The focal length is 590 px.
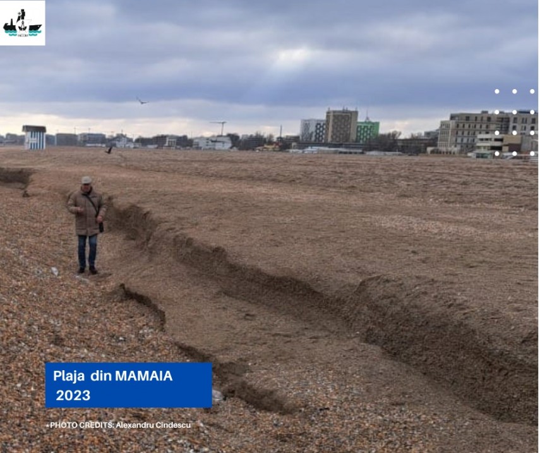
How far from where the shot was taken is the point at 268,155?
199ft

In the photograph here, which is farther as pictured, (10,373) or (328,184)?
(328,184)

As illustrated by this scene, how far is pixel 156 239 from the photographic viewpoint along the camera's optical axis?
11.8m

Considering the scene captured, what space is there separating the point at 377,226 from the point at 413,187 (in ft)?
35.2

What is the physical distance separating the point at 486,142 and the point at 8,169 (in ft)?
92.3

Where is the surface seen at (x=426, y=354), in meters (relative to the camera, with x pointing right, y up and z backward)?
(1.69, -1.38, -6.39)

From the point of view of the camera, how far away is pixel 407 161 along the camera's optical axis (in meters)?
45.3

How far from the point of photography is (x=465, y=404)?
18.6ft

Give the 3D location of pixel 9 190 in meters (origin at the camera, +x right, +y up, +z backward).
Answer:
(-10.61, 1.46, -24.06)

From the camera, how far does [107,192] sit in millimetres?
18203

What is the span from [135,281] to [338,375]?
4.70m

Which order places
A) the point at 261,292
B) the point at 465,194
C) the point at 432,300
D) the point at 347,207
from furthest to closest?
the point at 465,194
the point at 347,207
the point at 261,292
the point at 432,300

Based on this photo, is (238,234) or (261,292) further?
(238,234)

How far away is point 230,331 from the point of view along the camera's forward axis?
25.0 feet

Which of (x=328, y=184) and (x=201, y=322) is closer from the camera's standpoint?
(x=201, y=322)

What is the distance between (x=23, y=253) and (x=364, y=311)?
684 centimetres

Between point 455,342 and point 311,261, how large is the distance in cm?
319

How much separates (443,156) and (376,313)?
193 feet

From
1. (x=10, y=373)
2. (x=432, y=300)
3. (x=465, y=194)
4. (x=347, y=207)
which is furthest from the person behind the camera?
(x=465, y=194)

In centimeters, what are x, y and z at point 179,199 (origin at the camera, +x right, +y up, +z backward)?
(-246, 74, -1602)

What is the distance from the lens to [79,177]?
953 inches

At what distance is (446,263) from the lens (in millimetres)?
8711

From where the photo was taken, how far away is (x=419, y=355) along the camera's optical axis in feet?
21.1
